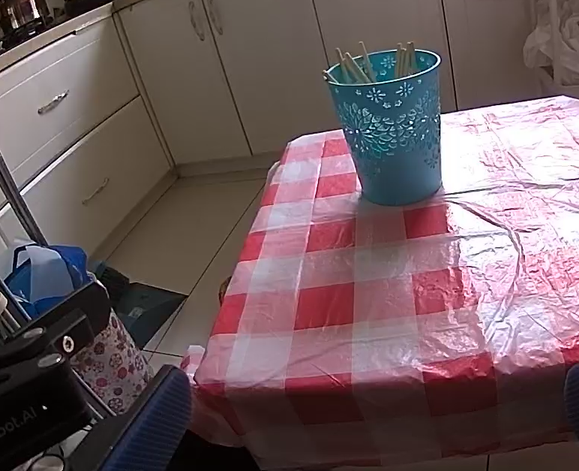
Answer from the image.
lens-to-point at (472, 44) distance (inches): 45.2
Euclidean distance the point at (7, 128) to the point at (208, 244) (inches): 28.8
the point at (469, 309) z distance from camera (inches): 14.7
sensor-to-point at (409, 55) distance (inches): 20.5
